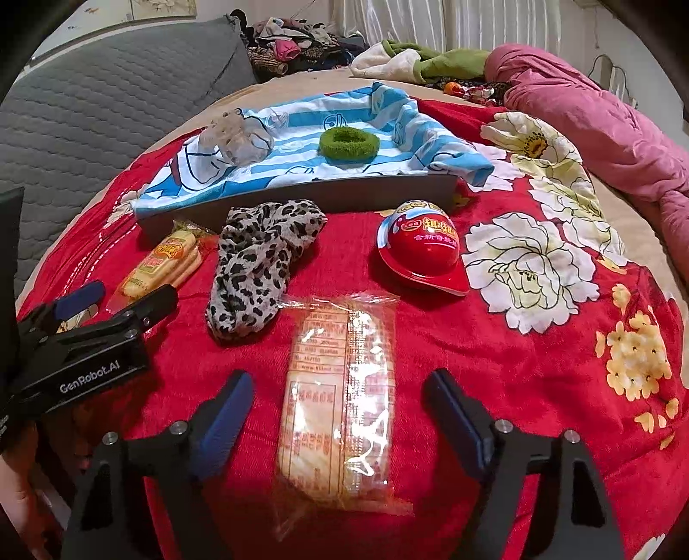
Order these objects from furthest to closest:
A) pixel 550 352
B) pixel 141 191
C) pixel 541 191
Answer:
pixel 141 191
pixel 541 191
pixel 550 352

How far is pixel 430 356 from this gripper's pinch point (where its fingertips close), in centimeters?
4.4

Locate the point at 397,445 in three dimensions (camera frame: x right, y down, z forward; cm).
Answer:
(2.3, 5.9, 9.6)

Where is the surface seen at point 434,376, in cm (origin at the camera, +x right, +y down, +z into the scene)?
(3.8, 3.1, 10.0)

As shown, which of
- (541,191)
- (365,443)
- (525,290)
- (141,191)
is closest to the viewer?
(365,443)

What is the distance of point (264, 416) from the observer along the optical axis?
10.8 centimetres

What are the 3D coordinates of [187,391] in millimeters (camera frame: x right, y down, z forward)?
(-81, 48, 116)

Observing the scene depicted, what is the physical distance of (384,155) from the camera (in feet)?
0.87

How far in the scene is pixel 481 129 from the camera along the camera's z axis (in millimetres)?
270

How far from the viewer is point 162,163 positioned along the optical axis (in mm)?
346

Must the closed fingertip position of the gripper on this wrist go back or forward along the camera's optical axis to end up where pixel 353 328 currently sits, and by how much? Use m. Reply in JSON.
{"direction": "back", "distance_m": 0.028}

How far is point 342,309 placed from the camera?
10.6cm

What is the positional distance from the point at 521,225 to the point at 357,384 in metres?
0.17

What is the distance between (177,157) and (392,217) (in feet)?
0.93

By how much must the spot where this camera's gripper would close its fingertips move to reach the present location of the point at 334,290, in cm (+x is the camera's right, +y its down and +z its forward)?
(-0.5, -4.3, 2.6)

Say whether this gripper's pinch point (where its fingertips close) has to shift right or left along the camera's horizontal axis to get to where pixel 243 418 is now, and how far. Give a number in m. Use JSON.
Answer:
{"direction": "left", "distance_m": 0.041}

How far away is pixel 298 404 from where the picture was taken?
3.34 inches

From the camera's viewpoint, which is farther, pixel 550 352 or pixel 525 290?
pixel 525 290

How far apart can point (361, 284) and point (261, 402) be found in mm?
87

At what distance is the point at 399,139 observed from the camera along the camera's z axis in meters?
0.28

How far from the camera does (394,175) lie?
0.18 metres

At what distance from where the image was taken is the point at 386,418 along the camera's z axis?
3.18 inches

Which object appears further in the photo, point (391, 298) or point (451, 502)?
point (391, 298)

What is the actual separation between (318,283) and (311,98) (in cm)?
33.0

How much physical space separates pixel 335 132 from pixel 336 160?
58 mm

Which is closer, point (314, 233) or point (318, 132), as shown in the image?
point (314, 233)

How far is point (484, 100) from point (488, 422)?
770 mm
